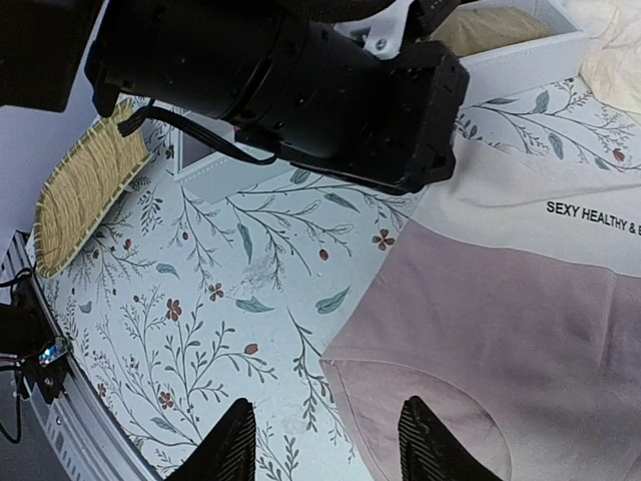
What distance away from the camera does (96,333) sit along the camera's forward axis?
0.289m

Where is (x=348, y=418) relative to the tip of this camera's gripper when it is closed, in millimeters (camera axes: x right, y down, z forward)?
(15, 62, 103)

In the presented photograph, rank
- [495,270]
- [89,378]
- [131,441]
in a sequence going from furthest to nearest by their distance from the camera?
[89,378] → [131,441] → [495,270]

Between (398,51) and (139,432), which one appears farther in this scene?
(139,432)

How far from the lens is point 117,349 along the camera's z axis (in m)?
0.273

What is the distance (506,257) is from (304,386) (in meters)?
0.155

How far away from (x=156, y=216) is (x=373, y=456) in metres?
0.275

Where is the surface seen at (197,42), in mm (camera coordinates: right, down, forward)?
(-39, -61, 90)

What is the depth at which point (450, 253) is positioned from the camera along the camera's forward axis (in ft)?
0.682

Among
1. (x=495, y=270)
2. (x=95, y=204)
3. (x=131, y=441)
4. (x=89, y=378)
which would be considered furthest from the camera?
(x=95, y=204)

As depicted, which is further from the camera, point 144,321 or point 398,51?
point 144,321

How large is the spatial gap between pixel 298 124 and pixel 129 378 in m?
0.272

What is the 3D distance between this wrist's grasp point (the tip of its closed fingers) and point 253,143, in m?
0.108

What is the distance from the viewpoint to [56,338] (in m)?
0.290

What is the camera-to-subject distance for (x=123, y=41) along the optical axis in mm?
81

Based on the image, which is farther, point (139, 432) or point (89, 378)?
point (89, 378)

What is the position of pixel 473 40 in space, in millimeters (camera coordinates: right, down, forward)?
(106, -139, 197)

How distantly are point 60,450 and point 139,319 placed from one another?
0.730 ft

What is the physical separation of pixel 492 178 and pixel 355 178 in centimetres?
11.1

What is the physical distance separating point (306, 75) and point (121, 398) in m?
0.309

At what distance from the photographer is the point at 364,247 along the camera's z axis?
0.228 metres

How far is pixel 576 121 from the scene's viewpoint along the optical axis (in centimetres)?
20.1

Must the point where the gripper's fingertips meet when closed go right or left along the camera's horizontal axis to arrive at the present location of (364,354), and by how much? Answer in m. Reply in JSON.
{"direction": "right", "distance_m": 0.025}

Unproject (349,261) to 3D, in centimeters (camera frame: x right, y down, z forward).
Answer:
(1.8, 1.5, 22.8)

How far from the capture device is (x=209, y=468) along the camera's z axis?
0.189 feet

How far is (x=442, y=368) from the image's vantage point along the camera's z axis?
0.188 metres

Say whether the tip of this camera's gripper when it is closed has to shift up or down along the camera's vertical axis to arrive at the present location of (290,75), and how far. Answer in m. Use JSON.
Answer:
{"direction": "up", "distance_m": 0.109}
